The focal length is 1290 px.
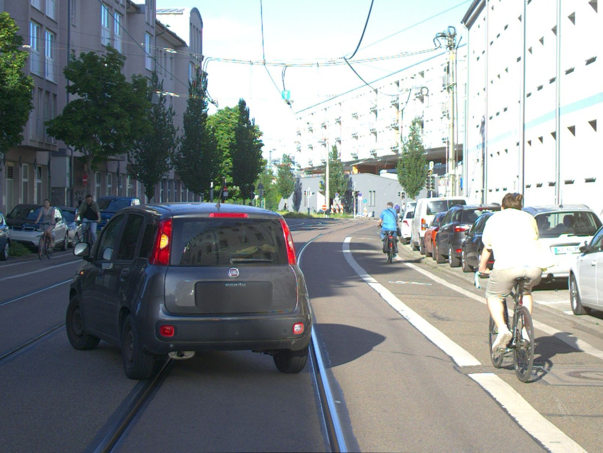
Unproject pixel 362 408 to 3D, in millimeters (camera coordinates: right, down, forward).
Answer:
(475, 1399, 10037)

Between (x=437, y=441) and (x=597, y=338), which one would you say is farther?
(x=597, y=338)

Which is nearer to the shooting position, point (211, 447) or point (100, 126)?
point (211, 447)

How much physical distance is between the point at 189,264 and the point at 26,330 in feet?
18.0

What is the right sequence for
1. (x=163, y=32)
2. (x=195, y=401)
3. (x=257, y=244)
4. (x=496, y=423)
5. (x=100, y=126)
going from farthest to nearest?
1. (x=163, y=32)
2. (x=100, y=126)
3. (x=257, y=244)
4. (x=195, y=401)
5. (x=496, y=423)

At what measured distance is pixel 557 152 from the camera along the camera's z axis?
39.6 metres

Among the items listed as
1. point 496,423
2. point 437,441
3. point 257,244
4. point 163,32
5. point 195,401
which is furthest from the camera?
point 163,32

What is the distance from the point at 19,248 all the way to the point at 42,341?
23.6 meters

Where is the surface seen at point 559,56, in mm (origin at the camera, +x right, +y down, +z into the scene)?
(7878, -5144, 39491)

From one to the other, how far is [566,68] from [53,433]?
32.2 metres

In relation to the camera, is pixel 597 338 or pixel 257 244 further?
pixel 597 338

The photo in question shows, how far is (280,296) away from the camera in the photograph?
35.7 ft

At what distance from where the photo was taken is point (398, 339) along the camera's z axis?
15.1 m

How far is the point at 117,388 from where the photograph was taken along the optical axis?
35.0 ft

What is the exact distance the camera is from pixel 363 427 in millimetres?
8966

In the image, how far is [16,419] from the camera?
9113 millimetres

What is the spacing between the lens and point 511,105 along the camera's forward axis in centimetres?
5277

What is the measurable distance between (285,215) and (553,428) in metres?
3.17

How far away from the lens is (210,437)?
851 cm

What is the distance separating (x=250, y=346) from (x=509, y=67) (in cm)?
4327

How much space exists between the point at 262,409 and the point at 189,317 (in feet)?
4.20

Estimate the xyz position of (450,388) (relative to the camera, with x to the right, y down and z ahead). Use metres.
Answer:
(1.29, 1.39, 11.17)

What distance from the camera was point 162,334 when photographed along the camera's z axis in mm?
10550
